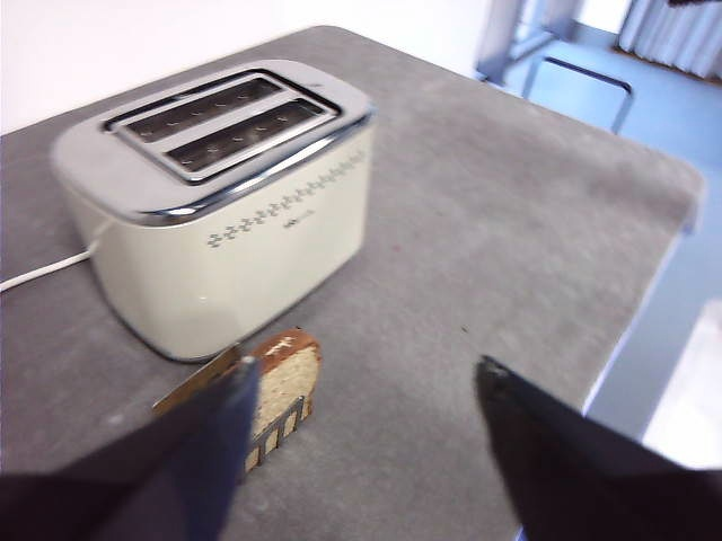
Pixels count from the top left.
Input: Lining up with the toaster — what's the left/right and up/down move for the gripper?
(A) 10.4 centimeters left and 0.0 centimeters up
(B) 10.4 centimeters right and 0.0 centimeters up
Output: A
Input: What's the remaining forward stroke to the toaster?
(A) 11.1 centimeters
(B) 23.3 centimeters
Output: B
